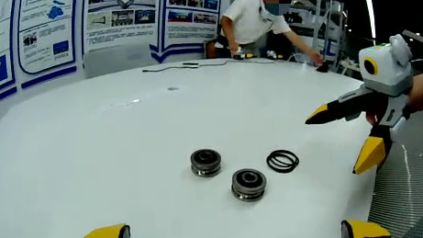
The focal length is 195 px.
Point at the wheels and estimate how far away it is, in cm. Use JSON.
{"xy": [205, 162], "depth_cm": 25.2}
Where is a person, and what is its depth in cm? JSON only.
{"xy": [251, 16], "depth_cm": 137.0}
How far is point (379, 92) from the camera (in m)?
0.22
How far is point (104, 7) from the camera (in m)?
1.39
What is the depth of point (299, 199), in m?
0.22
